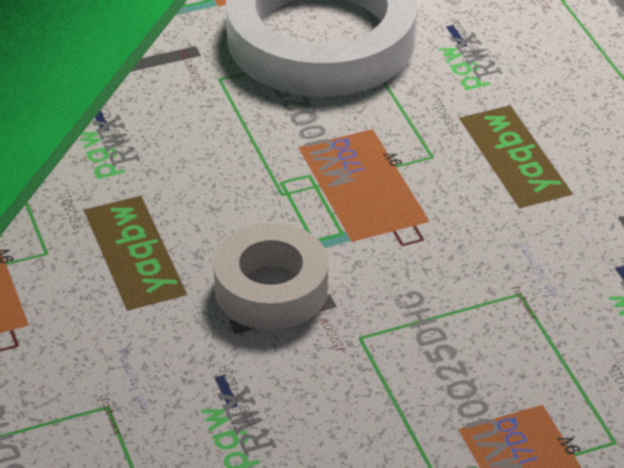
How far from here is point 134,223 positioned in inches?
39.70

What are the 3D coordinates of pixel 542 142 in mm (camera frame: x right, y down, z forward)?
(126, -50, 1057)

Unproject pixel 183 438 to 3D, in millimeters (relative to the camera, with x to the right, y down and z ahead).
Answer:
(-60, 95, 903)

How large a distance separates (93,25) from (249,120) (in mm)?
116

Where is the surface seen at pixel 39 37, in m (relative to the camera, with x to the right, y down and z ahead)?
(-0.156, -0.112, 1.104)

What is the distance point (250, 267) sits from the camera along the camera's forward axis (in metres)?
0.980

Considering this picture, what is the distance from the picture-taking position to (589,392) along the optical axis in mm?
925

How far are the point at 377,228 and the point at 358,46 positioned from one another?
0.125m

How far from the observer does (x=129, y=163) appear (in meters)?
1.043

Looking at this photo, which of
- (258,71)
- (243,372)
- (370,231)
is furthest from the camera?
(258,71)

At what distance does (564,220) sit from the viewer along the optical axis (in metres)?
1.012

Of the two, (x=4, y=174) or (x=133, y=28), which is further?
(x=133, y=28)

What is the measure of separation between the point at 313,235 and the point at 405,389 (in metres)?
0.115

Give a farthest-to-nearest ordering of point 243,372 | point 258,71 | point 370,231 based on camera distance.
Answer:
1. point 258,71
2. point 370,231
3. point 243,372

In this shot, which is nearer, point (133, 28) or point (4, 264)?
point (4, 264)

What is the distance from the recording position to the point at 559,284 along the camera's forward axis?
38.49 inches

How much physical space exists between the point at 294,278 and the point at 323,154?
0.384 feet

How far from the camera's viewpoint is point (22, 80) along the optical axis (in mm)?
1076

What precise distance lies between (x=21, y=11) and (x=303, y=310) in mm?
290

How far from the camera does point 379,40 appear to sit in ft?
3.554

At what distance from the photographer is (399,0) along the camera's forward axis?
111.0 centimetres

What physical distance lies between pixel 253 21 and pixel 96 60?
0.299 ft

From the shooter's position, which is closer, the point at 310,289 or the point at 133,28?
the point at 310,289
